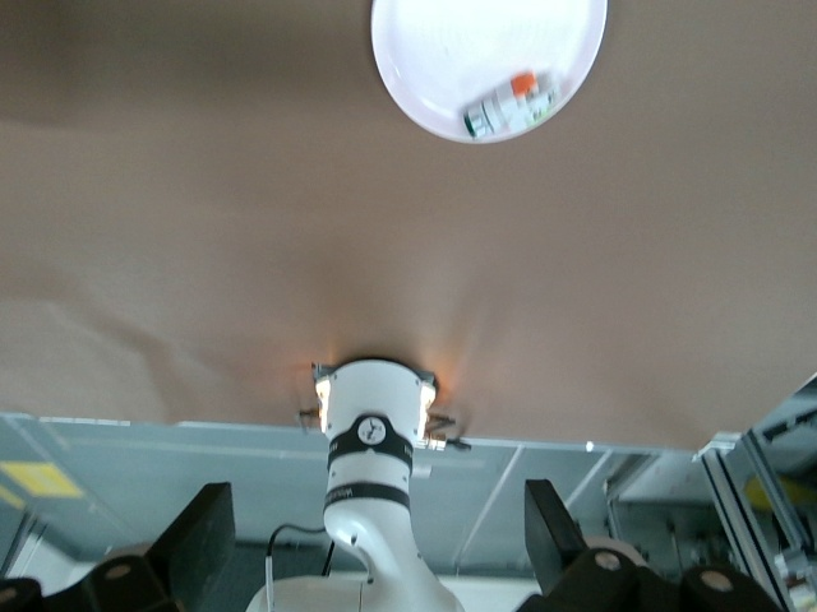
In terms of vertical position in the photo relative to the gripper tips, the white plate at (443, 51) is further up.
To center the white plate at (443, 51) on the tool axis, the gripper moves 4.1 centimeters to the right and 24.7 centimeters up.
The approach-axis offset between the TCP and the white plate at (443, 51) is 28.3 centimeters.
